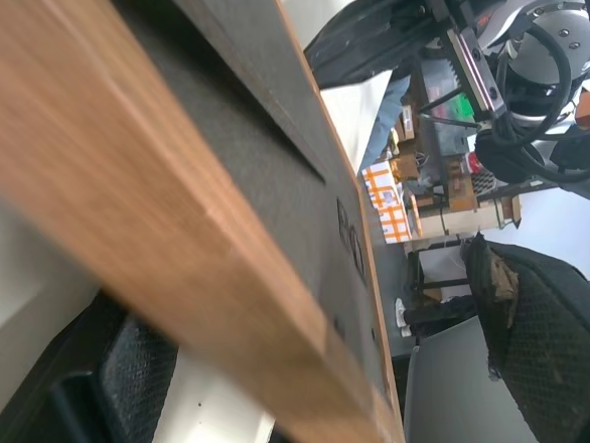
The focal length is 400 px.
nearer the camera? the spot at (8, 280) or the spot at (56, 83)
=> The spot at (56, 83).
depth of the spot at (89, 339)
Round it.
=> Approx. 6 cm.
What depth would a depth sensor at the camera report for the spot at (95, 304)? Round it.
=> Approx. 7 cm.
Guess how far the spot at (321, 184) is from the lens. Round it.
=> Approx. 11 cm.
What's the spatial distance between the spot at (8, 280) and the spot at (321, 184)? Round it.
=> Approx. 7 cm.
